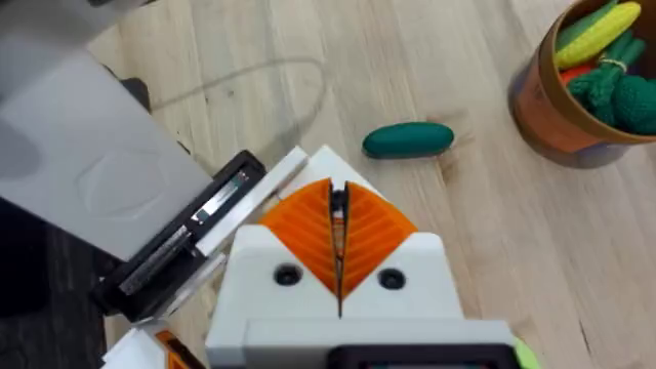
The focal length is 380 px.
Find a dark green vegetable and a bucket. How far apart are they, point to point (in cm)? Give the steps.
Dark green vegetable: pixel (415, 138), depth ≈ 37.4 cm
Bucket: pixel (561, 129), depth ≈ 34.4 cm
Gap across the image ≈ 12.8 cm
Depth gap = 37.4 - 34.4 = 3.0 cm
Straight-line distance = √(gap across the image² + depth gap²) = √(12.8² + 3.0²) = 13.1 cm
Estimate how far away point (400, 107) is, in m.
0.412
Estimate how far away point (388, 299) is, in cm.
10.8
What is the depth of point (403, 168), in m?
0.398
